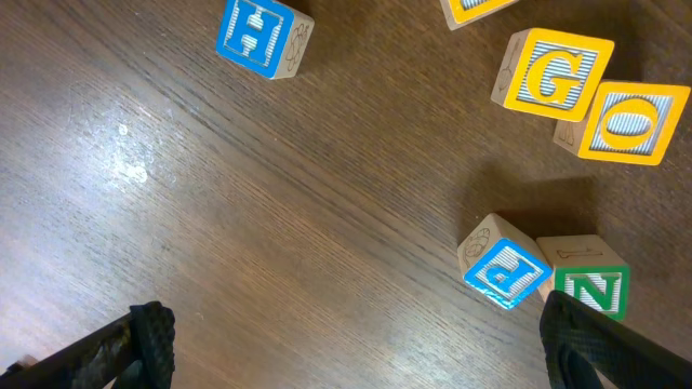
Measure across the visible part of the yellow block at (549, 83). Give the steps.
Real size: about 3.1 cm
Endpoints: (543, 114), (561, 31)
Size in the image = sqrt((561 - 543)^2 + (114 - 31)^2) = 85 px
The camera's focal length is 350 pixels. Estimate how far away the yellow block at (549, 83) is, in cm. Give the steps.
Distance = focal length * real size / size in the image = 350 * 3.1 / 85 = 12.8 cm
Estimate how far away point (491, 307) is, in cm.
21.0
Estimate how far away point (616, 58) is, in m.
0.155
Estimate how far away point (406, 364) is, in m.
0.238
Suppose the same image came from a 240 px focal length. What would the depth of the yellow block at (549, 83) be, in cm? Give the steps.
Distance = focal length * real size / size in the image = 240 * 3.1 / 85 = 8.8 cm
